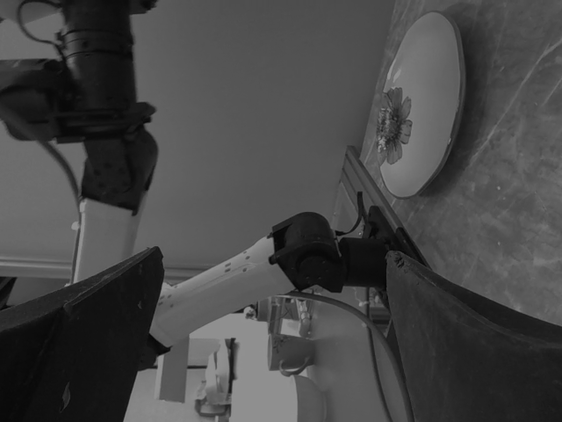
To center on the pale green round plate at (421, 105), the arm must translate right.
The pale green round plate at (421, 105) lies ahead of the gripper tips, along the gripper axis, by 11.3 inches.
